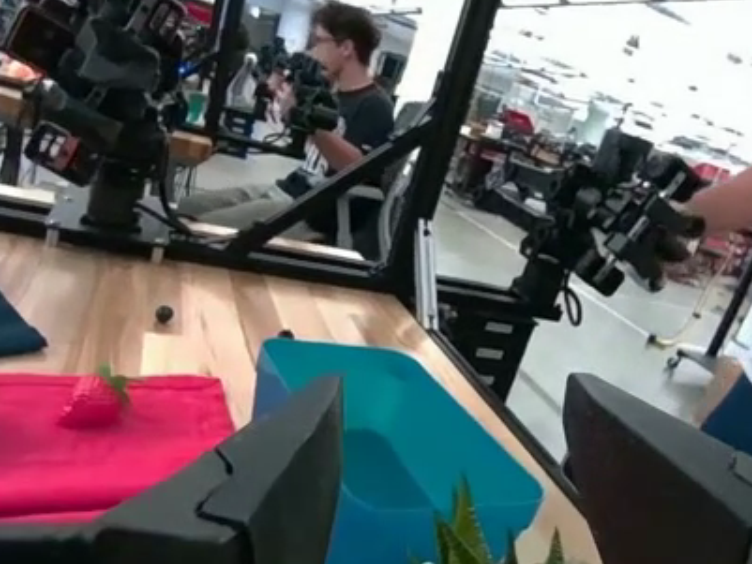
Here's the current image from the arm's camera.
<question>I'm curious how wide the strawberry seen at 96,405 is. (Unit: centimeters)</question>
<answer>3.3 centimeters</answer>
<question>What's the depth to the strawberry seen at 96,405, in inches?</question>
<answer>15.2 inches</answer>
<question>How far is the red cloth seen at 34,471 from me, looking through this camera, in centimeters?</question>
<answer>33.2 centimeters</answer>
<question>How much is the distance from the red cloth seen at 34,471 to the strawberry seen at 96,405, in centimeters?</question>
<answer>6.1 centimeters</answer>
